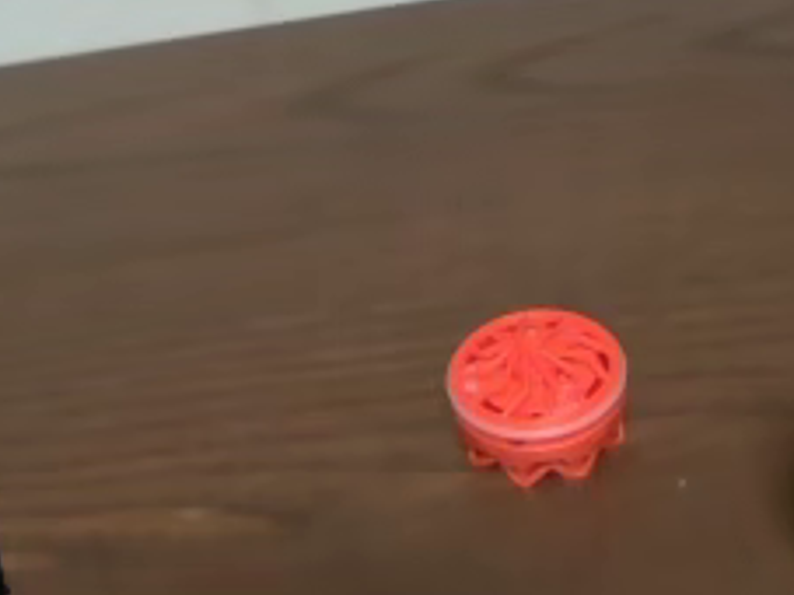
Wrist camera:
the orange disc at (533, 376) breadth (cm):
4.9
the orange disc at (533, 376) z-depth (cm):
32.1
